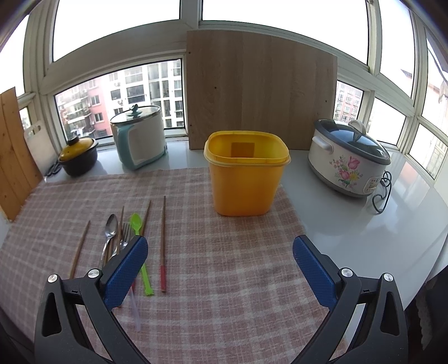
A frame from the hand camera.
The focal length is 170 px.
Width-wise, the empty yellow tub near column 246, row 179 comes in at 4.8 inches.
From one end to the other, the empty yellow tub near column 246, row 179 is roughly 6.8 inches.
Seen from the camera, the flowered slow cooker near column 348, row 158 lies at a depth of 13.0 inches.
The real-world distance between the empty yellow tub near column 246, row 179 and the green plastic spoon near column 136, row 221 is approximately 9.2 inches.
